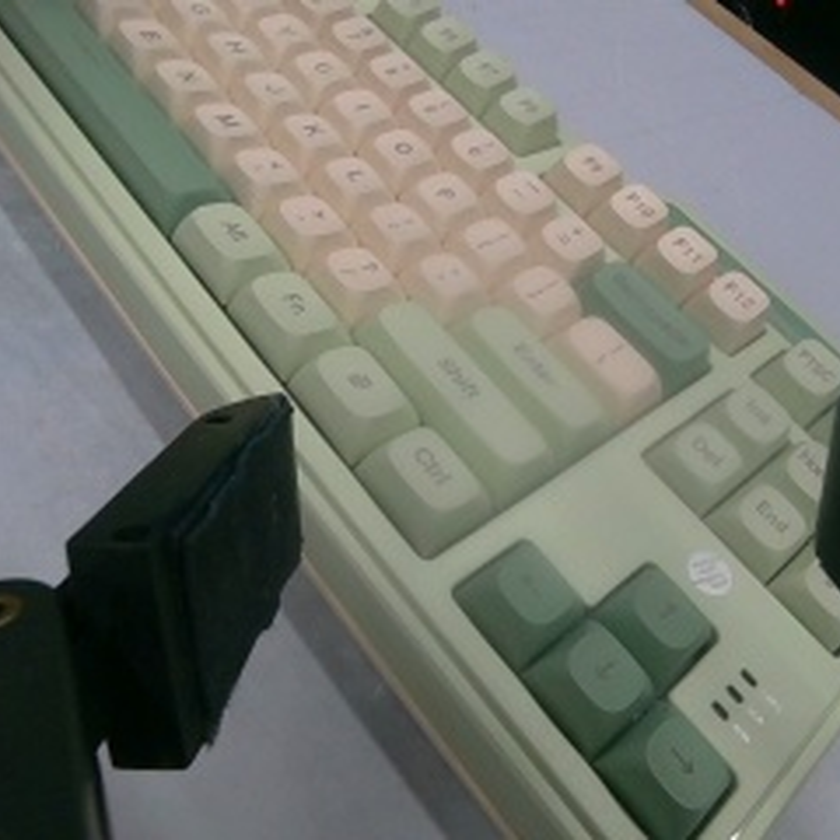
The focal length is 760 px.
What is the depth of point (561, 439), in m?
0.16
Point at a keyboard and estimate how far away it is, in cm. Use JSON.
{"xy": [334, 201], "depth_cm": 18.6}
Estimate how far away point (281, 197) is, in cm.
17.9
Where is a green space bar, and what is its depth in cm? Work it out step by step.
Pixel: (148, 148)
Endpoints: (79, 123), (131, 81)
Apparent span = √((131 − 79)² + (123 − 81)²) = 67 px
Physical span ≈ 1.6 cm
Depth = focal length × physical span / apparent span = 760 × 1.6 / 67 = 18.1 cm
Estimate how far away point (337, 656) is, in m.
0.15
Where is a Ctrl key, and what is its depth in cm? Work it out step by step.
Pixel: (421, 481)
Endpoints: (391, 443), (460, 535)
Apparent span = √((460 − 391)² + (535 − 443)²) = 115 px
Physical span ≈ 2.2 cm
Depth = focal length × physical span / apparent span = 760 × 2.2 / 115 = 14.5 cm
